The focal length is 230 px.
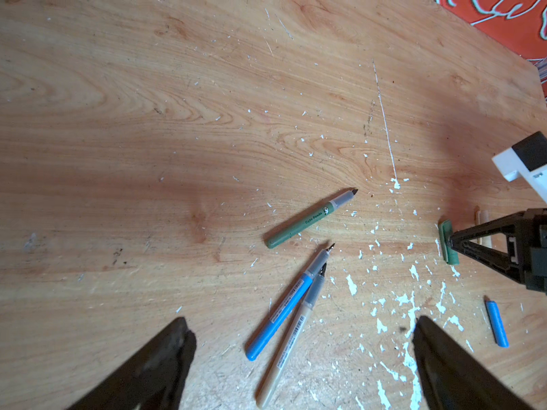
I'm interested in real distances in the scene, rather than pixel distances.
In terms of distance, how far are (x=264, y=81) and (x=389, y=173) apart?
0.623ft

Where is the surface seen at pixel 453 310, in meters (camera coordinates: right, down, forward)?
(0.239, 0.131, 0.284)

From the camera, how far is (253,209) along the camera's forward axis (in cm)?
22.6

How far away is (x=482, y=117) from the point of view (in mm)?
386

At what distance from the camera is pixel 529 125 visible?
1.456ft

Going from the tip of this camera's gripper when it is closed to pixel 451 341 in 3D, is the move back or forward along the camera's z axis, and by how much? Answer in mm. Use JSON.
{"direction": "back", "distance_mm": 28}

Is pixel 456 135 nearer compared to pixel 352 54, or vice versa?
pixel 352 54

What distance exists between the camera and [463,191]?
0.332m

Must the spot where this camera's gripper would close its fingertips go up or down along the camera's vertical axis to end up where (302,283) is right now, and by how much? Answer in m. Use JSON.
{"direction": "down", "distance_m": 0.021}

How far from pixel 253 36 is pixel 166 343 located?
0.282m

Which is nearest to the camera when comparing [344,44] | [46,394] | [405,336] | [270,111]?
[405,336]

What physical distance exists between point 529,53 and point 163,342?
3.045 feet

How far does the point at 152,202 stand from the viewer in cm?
20.2

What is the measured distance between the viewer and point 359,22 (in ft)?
1.050

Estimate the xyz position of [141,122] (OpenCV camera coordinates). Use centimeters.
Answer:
(-11.2, -6.6, 21.0)

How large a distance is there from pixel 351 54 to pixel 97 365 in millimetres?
396

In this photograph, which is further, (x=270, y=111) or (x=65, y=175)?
(x=270, y=111)

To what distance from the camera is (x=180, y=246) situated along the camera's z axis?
203 millimetres

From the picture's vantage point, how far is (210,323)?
0.200 metres

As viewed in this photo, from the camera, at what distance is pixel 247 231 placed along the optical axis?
0.221 meters

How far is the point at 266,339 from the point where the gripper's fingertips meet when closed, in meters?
0.123

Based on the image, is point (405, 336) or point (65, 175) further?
point (65, 175)

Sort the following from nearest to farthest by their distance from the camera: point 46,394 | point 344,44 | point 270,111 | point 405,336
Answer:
1. point 405,336
2. point 46,394
3. point 270,111
4. point 344,44

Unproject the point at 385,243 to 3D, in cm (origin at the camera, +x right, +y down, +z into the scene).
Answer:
(13.7, 4.4, 26.8)

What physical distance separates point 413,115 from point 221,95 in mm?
280

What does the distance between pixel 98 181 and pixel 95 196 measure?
11 millimetres

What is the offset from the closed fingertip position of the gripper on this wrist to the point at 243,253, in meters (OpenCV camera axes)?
(-0.036, -0.007, 0.122)
